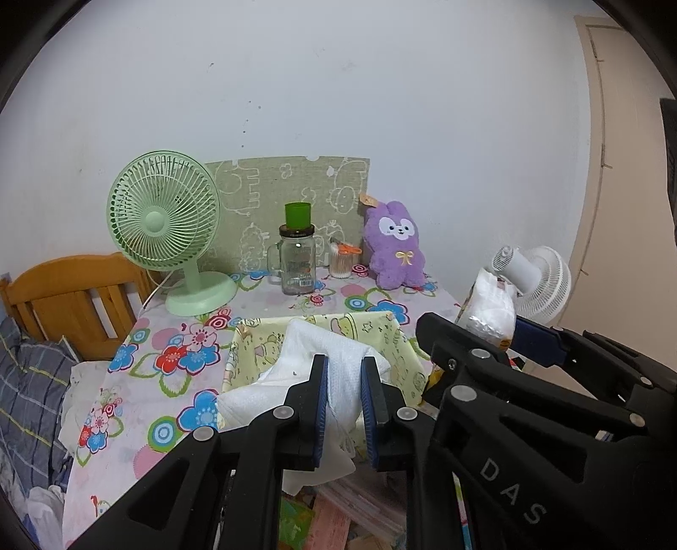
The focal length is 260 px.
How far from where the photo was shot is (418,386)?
241 millimetres

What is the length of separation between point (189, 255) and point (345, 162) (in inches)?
15.99

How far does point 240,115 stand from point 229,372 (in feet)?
1.772

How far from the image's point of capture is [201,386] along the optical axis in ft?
1.052

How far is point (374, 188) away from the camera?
613 mm

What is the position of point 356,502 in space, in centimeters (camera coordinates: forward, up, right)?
(18.4, -18.9, 1.4)

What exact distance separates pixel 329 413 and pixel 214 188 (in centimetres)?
38.7

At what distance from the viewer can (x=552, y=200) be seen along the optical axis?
2.477ft

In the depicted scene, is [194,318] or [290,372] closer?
[290,372]

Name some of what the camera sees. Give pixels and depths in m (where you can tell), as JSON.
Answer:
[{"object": "small container", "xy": [345, 262], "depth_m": 0.605}, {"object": "green cup", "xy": [298, 215], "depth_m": 0.479}, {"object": "white cloth", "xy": [291, 372], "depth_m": 0.132}, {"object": "yellow fabric basket", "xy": [381, 334], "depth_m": 0.339}, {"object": "wooden chair", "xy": [72, 295]}, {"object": "purple plush rabbit", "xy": [395, 247], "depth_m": 0.568}]

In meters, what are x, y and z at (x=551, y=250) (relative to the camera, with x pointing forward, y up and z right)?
(0.625, 0.146, 0.670)

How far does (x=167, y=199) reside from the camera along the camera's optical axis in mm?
313

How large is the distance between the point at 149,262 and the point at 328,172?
0.437 m

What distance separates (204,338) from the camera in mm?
409

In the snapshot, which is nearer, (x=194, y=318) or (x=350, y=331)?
(x=350, y=331)

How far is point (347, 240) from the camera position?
669mm

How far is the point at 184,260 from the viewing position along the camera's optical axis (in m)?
0.400

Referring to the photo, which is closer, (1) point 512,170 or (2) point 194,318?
(2) point 194,318
